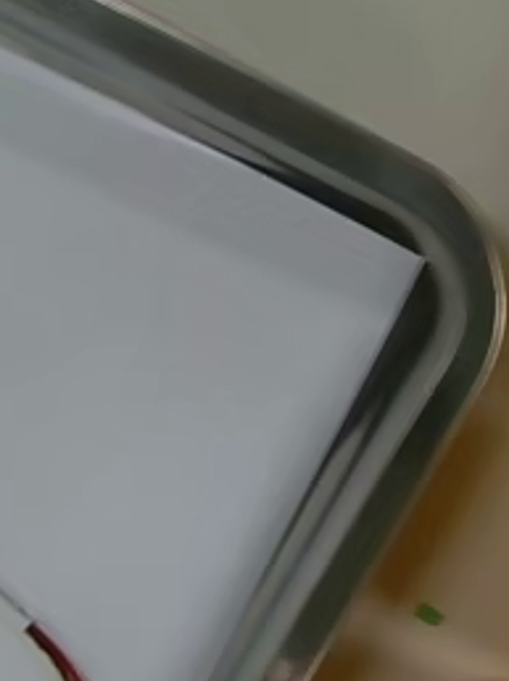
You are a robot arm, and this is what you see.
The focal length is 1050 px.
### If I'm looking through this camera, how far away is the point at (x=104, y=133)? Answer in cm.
28.5

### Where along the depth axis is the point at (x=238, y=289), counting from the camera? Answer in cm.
28.5

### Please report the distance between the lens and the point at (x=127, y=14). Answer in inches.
9.8

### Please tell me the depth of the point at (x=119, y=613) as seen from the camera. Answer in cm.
30.6

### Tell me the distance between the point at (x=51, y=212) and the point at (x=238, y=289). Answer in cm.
5.6

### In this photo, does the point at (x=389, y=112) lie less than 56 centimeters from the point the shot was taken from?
Yep.

